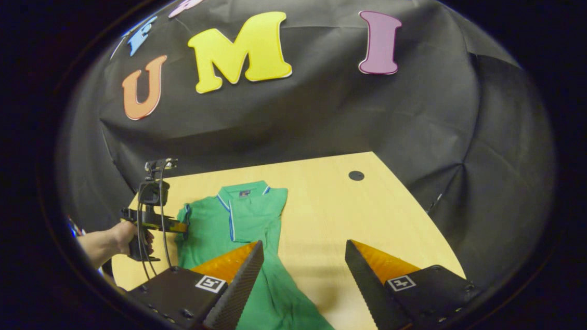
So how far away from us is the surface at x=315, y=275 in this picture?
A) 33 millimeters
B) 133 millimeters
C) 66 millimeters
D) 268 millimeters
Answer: D)
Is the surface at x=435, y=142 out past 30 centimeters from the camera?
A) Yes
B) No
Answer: A)
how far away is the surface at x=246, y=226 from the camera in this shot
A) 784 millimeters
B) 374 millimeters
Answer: B)
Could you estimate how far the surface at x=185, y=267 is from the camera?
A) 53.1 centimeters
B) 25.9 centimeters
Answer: B)
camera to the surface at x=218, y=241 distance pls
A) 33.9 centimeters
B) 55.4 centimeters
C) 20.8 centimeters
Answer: A)
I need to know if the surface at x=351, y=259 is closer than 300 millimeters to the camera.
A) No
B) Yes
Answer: B)
